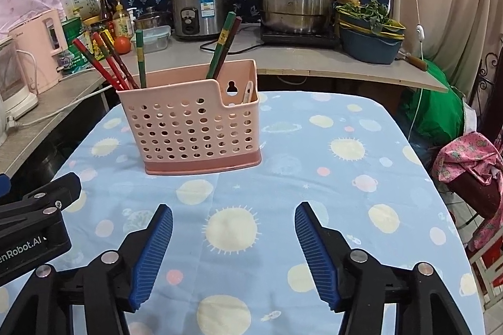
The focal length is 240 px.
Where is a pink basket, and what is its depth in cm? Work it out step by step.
Position in the image: (187, 129)
Endpoints: (130, 127), (258, 112)
Span in pixels = sqrt((258 - 130)^2 + (127 - 112)^2) = 129 px
Real span ≈ 17.9 cm
Depth = focal length * real span / span in pixels = 240 * 17.9 / 129 = 33.3 cm
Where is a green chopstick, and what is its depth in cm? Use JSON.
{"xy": [231, 17], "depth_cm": 23.7}
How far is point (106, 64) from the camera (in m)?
0.77
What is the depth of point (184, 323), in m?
0.20
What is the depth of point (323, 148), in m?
0.39
